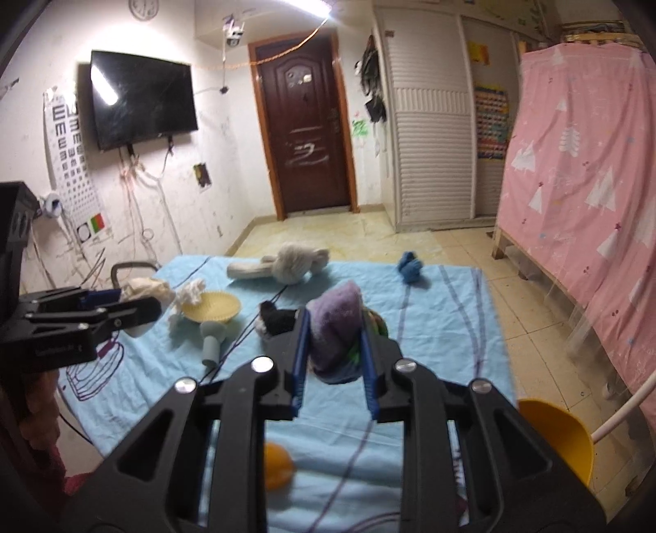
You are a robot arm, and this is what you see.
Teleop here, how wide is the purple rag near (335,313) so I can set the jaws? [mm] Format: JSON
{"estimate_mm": 22}
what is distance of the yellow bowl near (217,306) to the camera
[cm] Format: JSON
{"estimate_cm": 28.6}
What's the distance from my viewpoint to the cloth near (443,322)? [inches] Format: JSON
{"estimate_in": 9.7}
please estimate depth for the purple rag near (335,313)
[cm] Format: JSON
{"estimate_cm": 10.6}
